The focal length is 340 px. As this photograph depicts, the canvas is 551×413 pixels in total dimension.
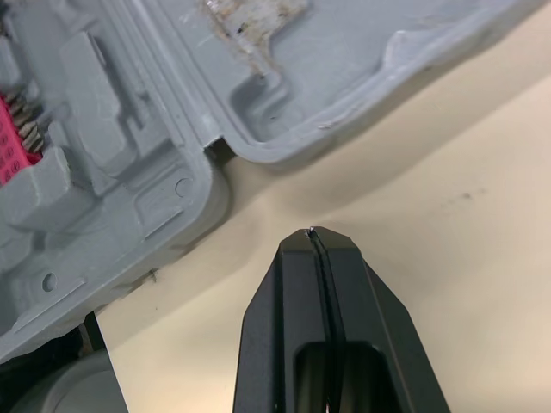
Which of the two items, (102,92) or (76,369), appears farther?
(76,369)

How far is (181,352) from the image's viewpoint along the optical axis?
11.6 cm

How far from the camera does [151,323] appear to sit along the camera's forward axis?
12.2 cm

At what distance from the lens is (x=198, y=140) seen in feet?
0.354

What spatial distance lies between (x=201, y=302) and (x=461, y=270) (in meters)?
0.084

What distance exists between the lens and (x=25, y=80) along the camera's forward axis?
0.509 feet

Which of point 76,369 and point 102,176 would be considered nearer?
point 102,176

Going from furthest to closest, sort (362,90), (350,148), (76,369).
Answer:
(76,369), (350,148), (362,90)

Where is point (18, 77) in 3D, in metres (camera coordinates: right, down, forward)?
(-0.121, -0.061, 0.154)

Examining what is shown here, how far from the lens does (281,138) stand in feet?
0.318

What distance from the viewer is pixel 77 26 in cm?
15.4

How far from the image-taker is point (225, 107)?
110mm

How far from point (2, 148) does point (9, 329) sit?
2.97 inches

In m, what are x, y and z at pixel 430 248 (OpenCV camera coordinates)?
(0.046, 0.012, 0.100)

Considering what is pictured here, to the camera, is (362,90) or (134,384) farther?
(134,384)

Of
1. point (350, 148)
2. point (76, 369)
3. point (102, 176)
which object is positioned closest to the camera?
point (350, 148)

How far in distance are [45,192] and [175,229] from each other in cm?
6.6

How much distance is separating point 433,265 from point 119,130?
0.389ft

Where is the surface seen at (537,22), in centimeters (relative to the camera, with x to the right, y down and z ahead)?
(7.7, -5.5, 9.9)

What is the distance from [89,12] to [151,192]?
97 millimetres

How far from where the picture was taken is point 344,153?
113mm

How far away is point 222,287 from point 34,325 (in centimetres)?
6.7

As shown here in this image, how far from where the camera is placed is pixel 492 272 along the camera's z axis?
0.310 feet
